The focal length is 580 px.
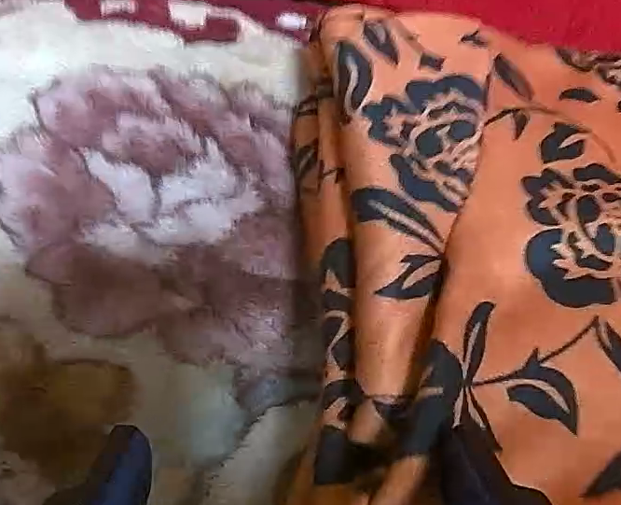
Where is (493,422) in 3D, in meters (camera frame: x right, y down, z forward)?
(0.044, 0.040, 0.127)

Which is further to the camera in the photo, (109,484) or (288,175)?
(288,175)

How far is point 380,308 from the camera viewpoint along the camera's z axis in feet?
0.467

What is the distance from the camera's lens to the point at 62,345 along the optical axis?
146 mm

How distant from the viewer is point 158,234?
0.177 meters

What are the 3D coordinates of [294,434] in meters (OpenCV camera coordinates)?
(-0.004, 0.050, 0.154)

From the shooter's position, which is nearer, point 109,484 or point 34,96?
point 109,484

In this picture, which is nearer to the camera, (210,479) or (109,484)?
(109,484)

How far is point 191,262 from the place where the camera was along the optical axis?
175mm

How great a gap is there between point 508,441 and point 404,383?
29mm

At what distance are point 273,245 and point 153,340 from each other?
0.053 metres

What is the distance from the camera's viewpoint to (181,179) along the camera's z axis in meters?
0.193

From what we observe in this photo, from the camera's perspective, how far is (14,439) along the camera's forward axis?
0.128 metres

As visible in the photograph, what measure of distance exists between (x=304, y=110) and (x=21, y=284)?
0.130 m

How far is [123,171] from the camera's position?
0.187m

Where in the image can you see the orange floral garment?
(584,301)

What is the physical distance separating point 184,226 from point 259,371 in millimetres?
54

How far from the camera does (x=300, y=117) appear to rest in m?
0.227
